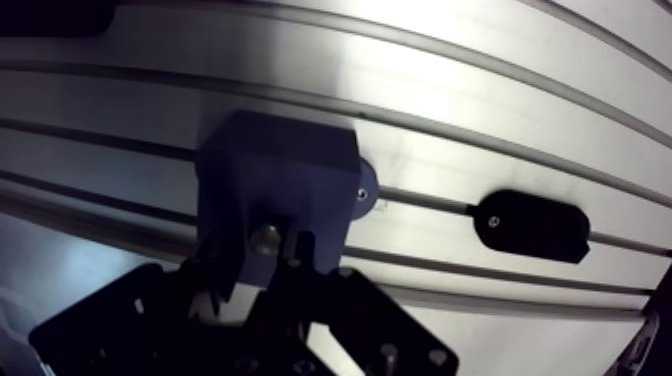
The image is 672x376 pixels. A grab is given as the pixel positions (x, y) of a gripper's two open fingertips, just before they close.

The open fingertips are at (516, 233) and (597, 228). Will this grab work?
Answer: No

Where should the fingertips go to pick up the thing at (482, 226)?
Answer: [[527, 268], [570, 188]]

